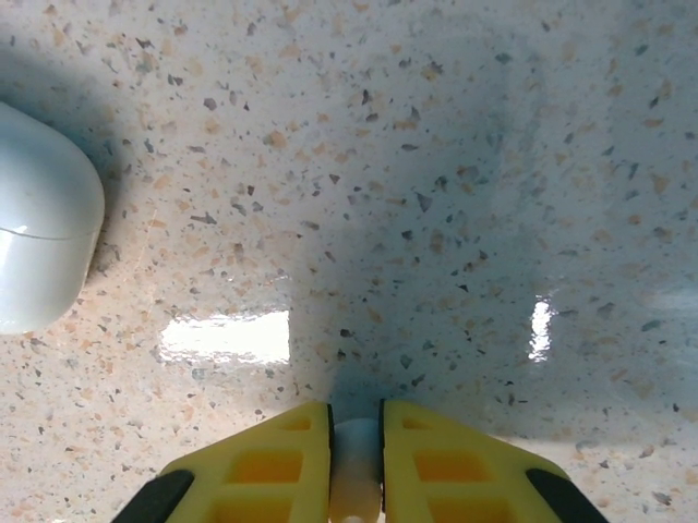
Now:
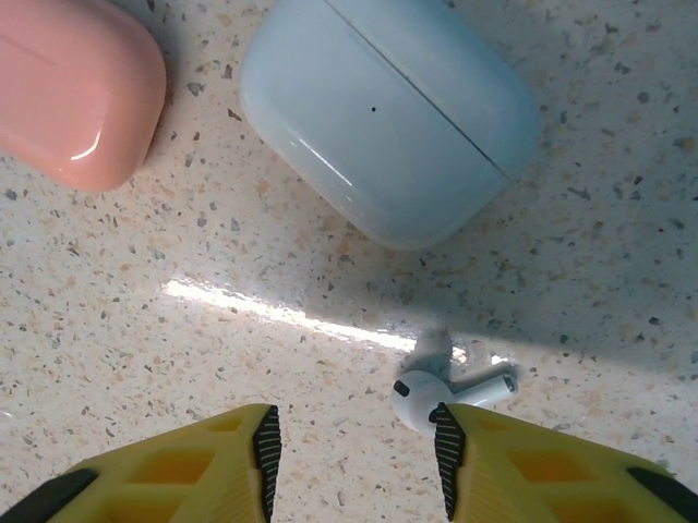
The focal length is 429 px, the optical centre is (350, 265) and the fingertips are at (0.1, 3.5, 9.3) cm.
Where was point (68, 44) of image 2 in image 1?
out of view
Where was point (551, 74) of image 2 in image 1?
[115, 105]
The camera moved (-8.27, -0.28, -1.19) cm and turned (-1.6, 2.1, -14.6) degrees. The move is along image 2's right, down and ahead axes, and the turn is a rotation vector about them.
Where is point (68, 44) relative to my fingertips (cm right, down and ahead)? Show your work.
In image 1: out of view, so can't triangulate
Depth: about 8.8 cm
Right of the camera = (x - centre x) * depth / focal length = (68 - 350) * 8.8 / 429 = -5.8 cm
Down from the camera = (y - centre y) * depth / focal length = (44 - 265) * 8.8 / 429 = -4.5 cm
Offset = (right, down, depth) - fingertips = (-5.8, -4.5, 8.8) - (0.1, 3.5, 9.3) = (-5.9, -8.0, -0.5) cm
Would closing now pinch that exact spot? no
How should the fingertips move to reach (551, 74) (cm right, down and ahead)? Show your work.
In image 1: (115, 105)
Lens distortion: small
With the camera's turn undone = (115, 105) rotated by (1.6, -2.1, 14.6) degrees = (143, 30)
Parallax in x = 143 - 551 = -408 px
Pixels from centre = 143 - 350 = -207 px
Depth = (focal length * move right - pixels from centre * move ahead) / parallax = (429 * (-8.27) - (-207) * (-1.19)) / (-408) = (-3547.83 - 246.33) / (-408) = -3794.16 / (-408) = 9.3 cm
Right of the camera = (x - centre x) * depth / focal length = (551 - 350) * 9.3 / 429 = 4.4 cm
Down from the camera = (y - centre y) * depth / focal length = (74 - 265) * 9.3 / 429 = -4.1 cm
Offset = (right, down, depth) - fingertips = (4.4, -4.1, 9.3) - (0.1, 3.5, 9.3) = (4.3, -7.6, 0.0) cm
Would closing now pinch that exact spot? no
